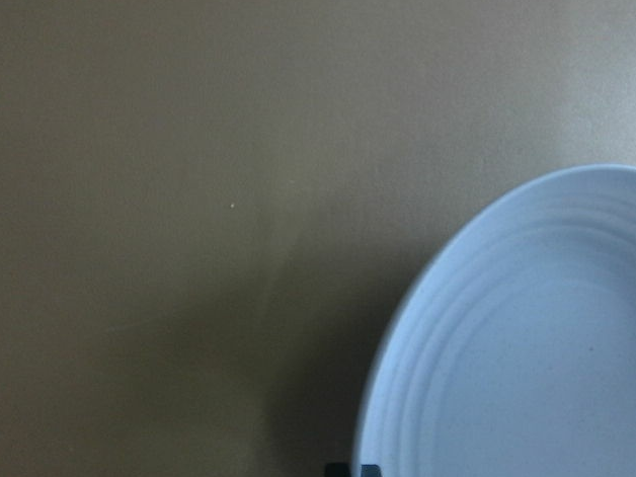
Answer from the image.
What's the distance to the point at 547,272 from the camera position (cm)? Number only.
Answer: 20.4
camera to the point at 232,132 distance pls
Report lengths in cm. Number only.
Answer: 18.4
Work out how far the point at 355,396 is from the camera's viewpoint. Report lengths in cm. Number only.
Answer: 19.2
